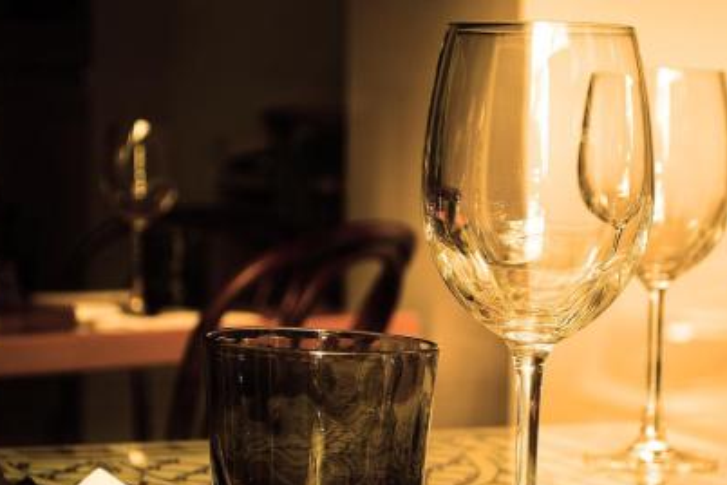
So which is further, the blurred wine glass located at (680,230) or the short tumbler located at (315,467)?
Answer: It's the blurred wine glass.
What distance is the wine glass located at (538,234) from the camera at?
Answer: 97.6 centimetres.
